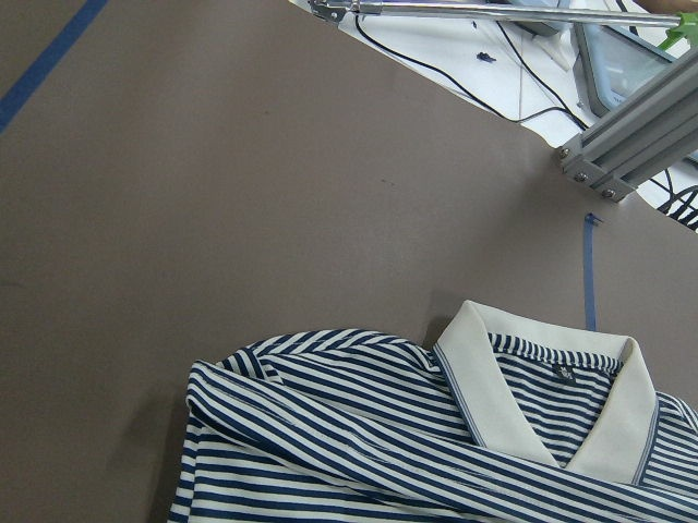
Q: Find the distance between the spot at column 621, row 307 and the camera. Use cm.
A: 40.8
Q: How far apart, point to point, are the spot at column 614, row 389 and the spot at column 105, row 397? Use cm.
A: 32.4
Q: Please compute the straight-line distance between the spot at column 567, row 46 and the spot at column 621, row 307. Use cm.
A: 54.1
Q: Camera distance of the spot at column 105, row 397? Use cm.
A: 22.6
